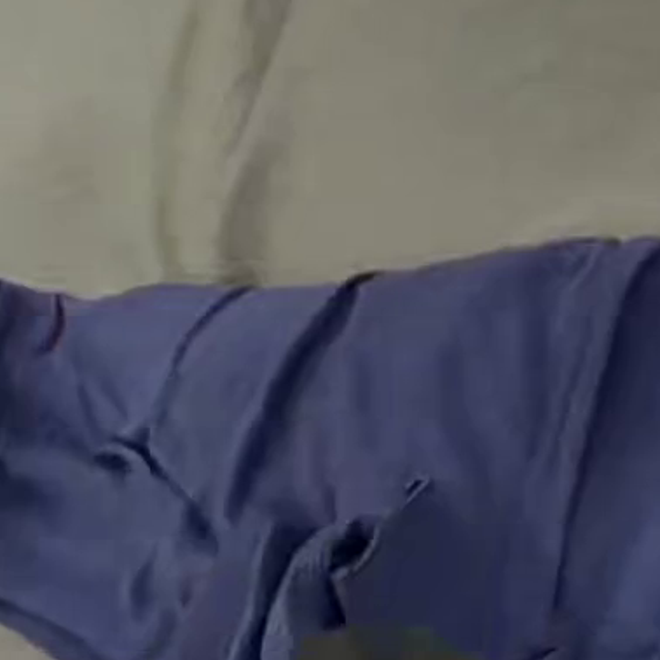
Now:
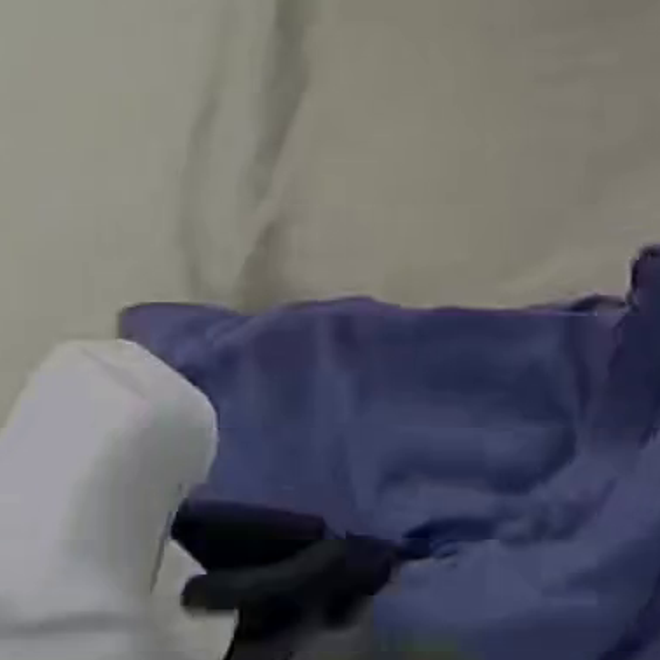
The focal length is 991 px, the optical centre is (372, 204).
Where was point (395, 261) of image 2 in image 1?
[388, 203]
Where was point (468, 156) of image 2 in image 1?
[470, 81]
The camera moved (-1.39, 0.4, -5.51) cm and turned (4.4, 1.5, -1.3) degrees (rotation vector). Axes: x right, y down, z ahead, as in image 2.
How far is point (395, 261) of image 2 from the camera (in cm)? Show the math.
In image 1: (388, 203)
Lens distortion: small
Without the rotation = (388, 203) rotated by (-4.4, -1.5, 1.3) degrees = (361, 279)
Disparity in x = 361 - 395 = -34 px
Pixels from centre = 361 - 372 = -11 px
Depth = (focal length * move right - pixels from centre * move ahead) / disparity = (991 * (-1.39) - (-11) * (-5.51)) / (-34) = (-1377.49 - 60.61) / (-34) = -1438.1 / (-34) = 42.3 cm
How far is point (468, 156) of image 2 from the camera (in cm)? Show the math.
In image 1: (470, 81)
Lens distortion: small
Without the rotation = (470, 81) rotated by (-4.4, -1.5, 1.3) degrees = (445, 160)
Disparity in x = 445 - 468 = -23 px
Pixels from centre = 445 - 372 = 73 px
Depth = (focal length * move right - pixels from centre * move ahead) / disparity = (991 * (-1.39) - 73 * (-5.51)) / (-23) = (-1377.49 - (-402.23)) / (-23) = -975.26 / (-23) = 42.4 cm
